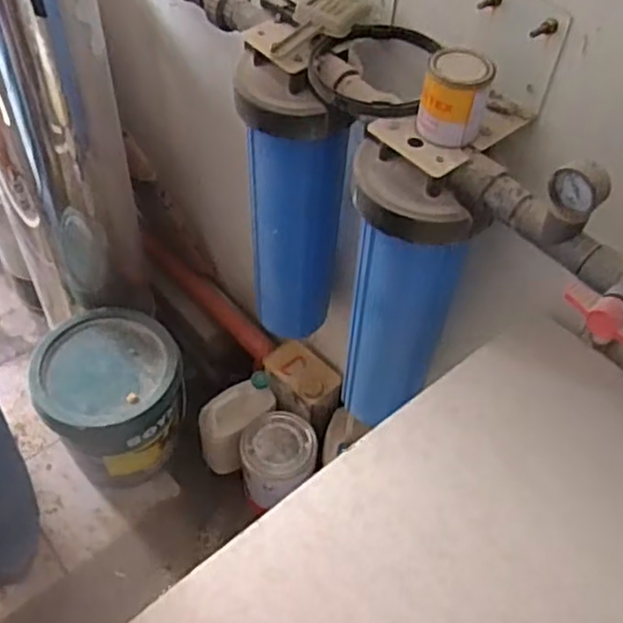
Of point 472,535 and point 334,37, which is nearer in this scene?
point 472,535

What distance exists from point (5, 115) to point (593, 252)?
1034mm

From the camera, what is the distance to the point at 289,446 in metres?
1.483

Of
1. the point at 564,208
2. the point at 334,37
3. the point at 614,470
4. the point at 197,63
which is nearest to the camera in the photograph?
the point at 564,208

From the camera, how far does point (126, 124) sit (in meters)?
1.721

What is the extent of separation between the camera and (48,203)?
1390 mm

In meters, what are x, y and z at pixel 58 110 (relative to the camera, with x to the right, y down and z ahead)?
(-0.457, -0.363, 1.225)

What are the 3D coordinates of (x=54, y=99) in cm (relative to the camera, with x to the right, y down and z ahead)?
(-45.7, -37.7, 120.6)

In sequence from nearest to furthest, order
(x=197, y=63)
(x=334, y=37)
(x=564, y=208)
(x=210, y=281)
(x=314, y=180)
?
(x=564, y=208), (x=334, y=37), (x=314, y=180), (x=197, y=63), (x=210, y=281)

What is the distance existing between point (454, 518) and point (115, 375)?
86.4 cm

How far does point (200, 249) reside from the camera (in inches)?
70.00

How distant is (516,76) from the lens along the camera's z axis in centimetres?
79.3

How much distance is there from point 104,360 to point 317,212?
0.626 m

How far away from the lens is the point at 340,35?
0.881 m

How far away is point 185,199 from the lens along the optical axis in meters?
1.773

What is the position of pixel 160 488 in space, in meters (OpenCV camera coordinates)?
(-0.345, 0.405, 1.538)

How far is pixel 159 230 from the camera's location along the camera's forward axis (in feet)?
5.794

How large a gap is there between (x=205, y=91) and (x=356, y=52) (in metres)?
0.683

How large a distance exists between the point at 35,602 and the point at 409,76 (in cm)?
129.3

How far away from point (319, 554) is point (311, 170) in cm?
54.7

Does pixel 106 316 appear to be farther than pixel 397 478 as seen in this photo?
Yes

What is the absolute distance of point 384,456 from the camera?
0.803m
